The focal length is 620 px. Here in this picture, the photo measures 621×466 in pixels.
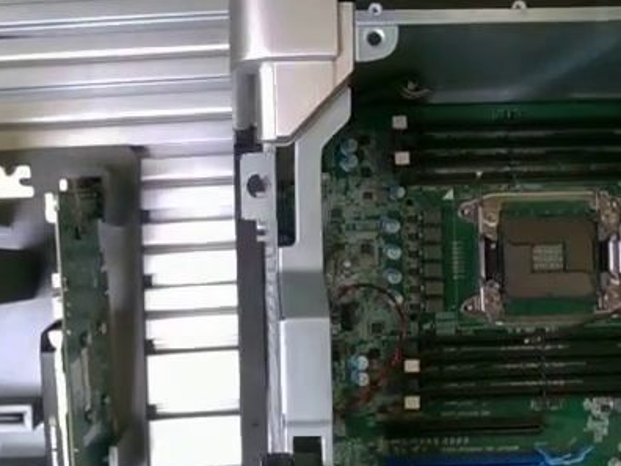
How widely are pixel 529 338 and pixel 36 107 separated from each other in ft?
1.07

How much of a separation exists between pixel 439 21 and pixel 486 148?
0.17m

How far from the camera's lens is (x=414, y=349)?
0.35 metres

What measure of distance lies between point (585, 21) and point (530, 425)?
0.23 metres

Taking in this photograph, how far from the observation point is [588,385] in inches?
14.65

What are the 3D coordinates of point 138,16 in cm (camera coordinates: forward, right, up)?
(37.8, -10.7, 13.5)

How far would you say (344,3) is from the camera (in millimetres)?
215

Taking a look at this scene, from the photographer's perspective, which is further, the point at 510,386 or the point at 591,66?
the point at 510,386

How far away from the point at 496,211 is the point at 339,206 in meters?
0.09

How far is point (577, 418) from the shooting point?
14.67 inches

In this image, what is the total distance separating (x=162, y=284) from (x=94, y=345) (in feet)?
0.22

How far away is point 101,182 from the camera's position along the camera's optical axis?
32.7cm

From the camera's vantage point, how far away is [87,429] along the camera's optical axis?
300mm

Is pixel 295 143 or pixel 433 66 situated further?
pixel 433 66

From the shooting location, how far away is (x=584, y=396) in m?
0.37

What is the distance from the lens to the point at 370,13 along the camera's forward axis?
0.22 metres

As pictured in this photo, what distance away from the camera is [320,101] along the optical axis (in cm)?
21.5

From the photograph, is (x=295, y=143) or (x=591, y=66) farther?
(x=591, y=66)

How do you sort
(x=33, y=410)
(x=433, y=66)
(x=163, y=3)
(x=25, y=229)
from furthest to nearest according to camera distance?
1. (x=163, y=3)
2. (x=25, y=229)
3. (x=33, y=410)
4. (x=433, y=66)

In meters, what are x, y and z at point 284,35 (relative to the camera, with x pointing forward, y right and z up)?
(0.211, -0.009, 0.067)

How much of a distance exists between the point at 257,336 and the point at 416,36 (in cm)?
19.2

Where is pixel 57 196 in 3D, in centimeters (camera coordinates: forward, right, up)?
(27.5, -11.7, 1.7)

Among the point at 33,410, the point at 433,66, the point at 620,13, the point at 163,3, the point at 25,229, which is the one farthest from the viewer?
the point at 163,3
